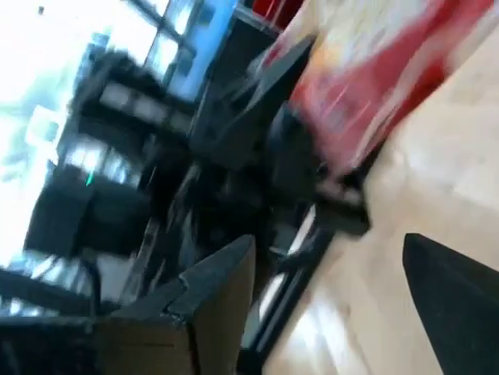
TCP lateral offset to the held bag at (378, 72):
right by 2.1 centimeters
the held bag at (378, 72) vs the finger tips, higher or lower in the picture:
higher
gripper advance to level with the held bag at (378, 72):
3.9 centimeters
